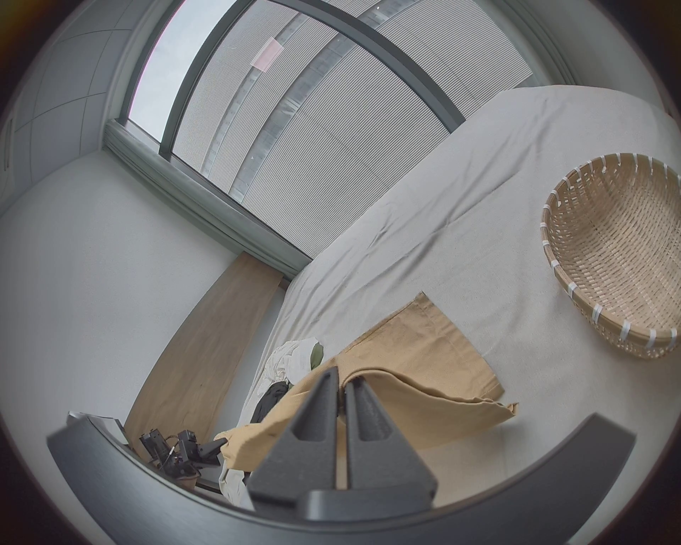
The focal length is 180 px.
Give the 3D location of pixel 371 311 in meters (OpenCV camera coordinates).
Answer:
(0.081, 0.096, 0.452)

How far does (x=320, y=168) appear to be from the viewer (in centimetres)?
109.0

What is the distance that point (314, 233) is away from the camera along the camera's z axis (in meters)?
1.366

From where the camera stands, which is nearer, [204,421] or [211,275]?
[204,421]

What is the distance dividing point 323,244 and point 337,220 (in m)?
0.226

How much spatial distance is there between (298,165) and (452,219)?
1059 mm

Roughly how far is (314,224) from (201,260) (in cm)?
89.4

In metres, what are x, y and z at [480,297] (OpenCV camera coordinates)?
(0.222, 0.038, 0.245)

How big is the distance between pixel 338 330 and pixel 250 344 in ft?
2.613

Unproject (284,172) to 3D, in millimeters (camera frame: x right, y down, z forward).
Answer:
(-374, -682, 1131)

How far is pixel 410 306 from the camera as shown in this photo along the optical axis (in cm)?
35.9

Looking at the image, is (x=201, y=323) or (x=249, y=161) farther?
(x=249, y=161)

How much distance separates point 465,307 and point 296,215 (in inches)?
49.77

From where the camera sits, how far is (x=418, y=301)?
345 mm

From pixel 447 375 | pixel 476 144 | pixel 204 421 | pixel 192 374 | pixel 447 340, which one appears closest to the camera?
pixel 447 375

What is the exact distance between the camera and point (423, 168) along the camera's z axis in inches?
29.10

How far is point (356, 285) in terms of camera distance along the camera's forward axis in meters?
0.594

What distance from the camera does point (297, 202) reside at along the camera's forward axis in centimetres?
124.7

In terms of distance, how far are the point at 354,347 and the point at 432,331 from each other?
19.9 cm

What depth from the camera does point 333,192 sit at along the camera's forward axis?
3.849 feet

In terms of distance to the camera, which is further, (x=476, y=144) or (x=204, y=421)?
(x=204, y=421)

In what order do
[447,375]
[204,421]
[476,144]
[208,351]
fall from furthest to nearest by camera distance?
[208,351], [204,421], [476,144], [447,375]

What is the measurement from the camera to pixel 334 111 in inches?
34.31
